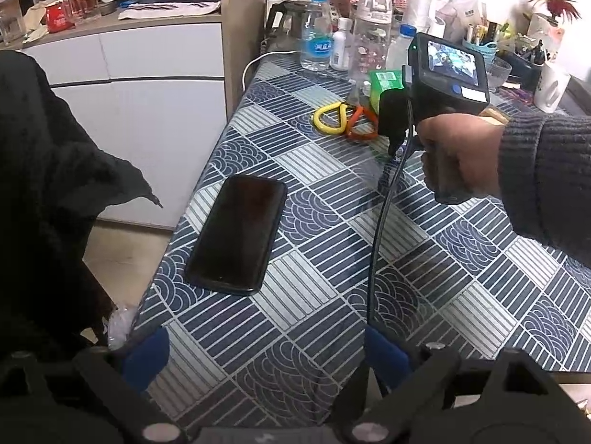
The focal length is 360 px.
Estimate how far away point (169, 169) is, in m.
1.062
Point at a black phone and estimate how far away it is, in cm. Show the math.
Location: (228, 260)
Opposite edges: (204, 224), (273, 243)
Size in pixels = √((273 - 204)² + (243 - 224)²) = 72 px
True size ≈ 8.2 cm
Depth = focal length · true size / size in pixels = 360 · 8.2 / 72 = 41.0 cm
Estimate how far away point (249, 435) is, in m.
0.057
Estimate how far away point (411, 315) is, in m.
0.344
